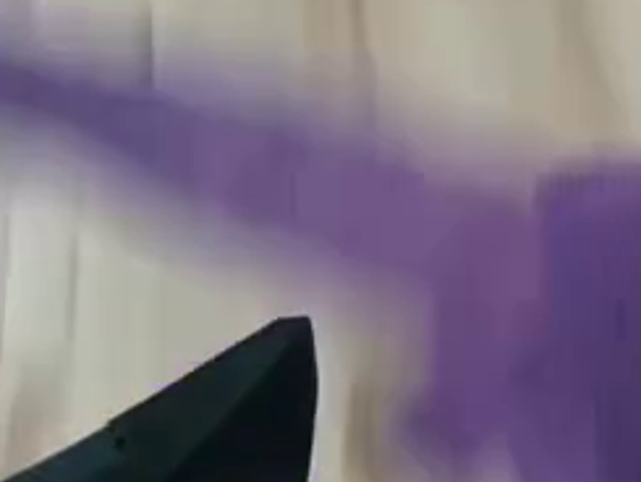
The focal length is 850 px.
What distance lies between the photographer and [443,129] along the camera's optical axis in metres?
0.38

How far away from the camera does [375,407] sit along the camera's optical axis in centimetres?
34.9

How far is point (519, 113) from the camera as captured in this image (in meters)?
0.37

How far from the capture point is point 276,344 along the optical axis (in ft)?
0.31

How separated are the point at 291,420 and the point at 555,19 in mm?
328

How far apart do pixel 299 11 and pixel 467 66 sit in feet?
0.35

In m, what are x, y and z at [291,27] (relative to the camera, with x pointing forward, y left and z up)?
(0.448, 0.013, 0.111)

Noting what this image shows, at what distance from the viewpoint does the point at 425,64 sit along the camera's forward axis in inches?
15.79

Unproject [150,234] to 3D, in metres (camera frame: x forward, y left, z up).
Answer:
(0.438, 0.081, 0.004)

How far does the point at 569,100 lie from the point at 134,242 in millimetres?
223

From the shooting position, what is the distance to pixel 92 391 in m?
0.42

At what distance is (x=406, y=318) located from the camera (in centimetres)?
35.5

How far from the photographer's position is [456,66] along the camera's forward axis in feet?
1.29

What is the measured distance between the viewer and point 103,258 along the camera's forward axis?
446 millimetres

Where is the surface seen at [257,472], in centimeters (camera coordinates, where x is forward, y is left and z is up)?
(8.5, 0.6, -2.2)

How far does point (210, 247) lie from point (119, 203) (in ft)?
0.22
